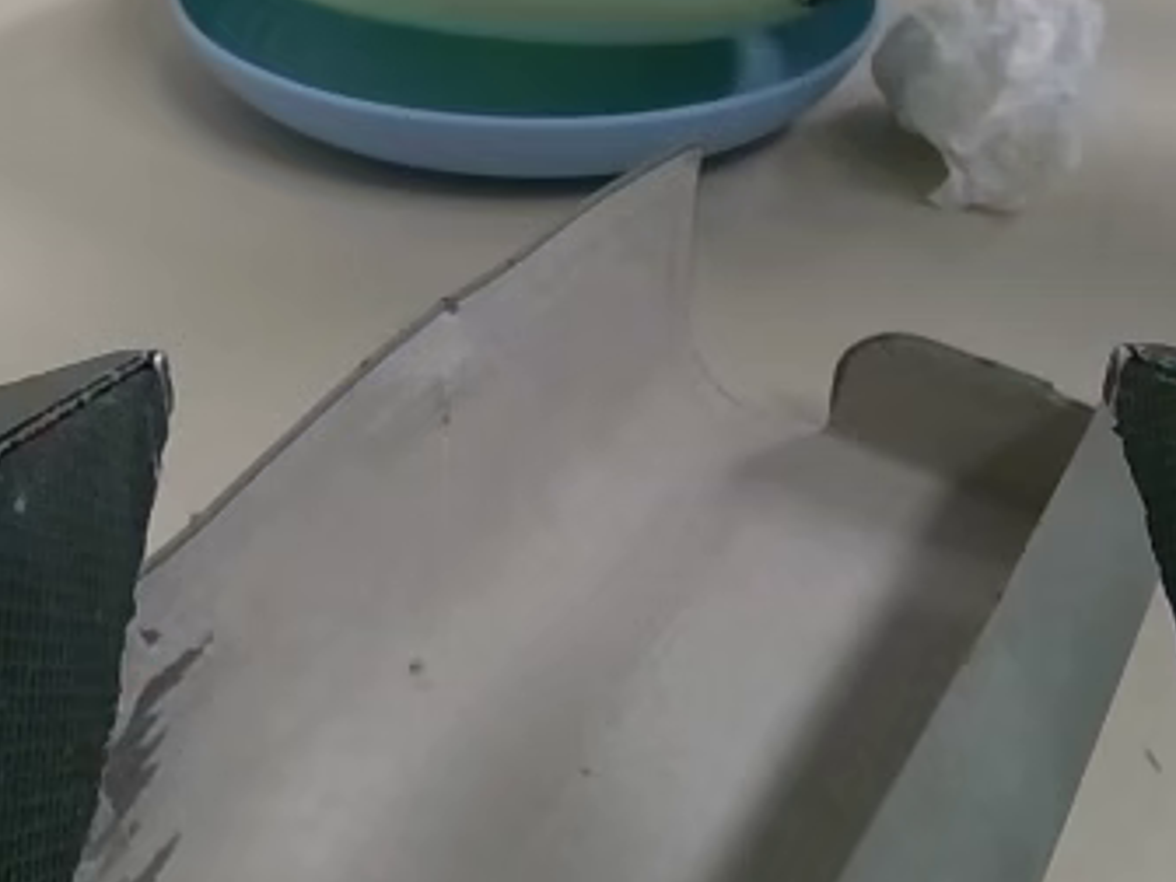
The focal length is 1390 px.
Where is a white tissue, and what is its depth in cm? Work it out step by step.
Pixel: (985, 71)
Edge pixels: (878, 81), (1083, 107)
Apparent size = sqrt((1083 - 878)**2 + (107 - 81)**2) = 207 px
Real size ~ 4.5 cm
Distance = focal length * real size / apparent size = 1390 * 4.5 / 207 = 30.2 cm
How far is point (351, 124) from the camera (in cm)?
30.6
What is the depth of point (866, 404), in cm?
23.4
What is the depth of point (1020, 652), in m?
0.153
